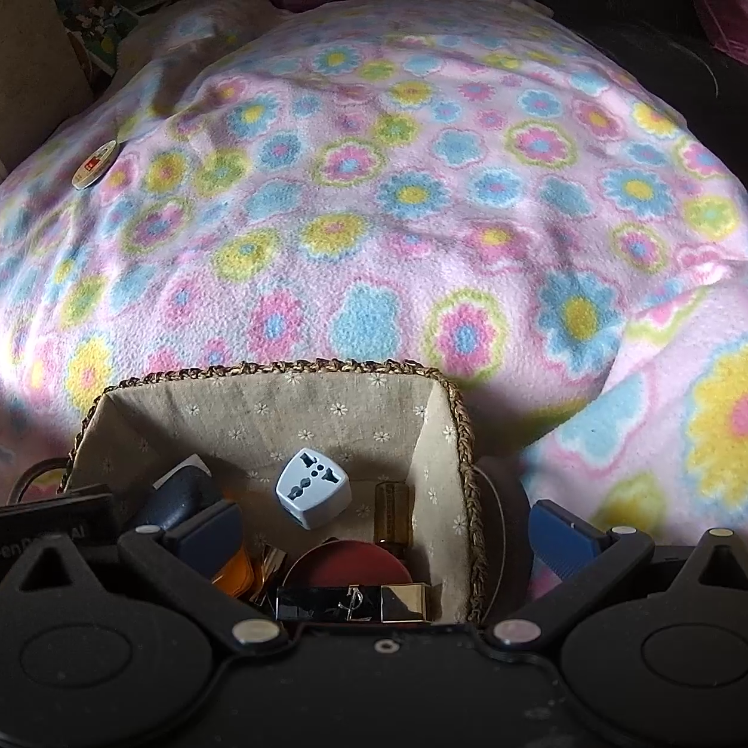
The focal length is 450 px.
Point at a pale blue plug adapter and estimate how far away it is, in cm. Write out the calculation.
Pixel: (313, 487)
Endpoints: (286, 464), (340, 513)
Span in the image = √((340 − 286)² + (513 − 464)²) = 73 px
Real span ≈ 4.2 cm
Depth = focal length × real span ÷ span in the image = 450 × 4.2 ÷ 73 = 25.9 cm
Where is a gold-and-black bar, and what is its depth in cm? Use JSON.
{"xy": [354, 602], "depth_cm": 20.3}
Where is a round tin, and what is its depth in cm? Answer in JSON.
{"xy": [94, 163], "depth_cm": 38.4}
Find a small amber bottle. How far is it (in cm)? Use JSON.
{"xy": [393, 514], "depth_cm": 26.3}
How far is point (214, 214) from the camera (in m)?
0.343
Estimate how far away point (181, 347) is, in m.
0.267
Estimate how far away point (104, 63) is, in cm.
57.9
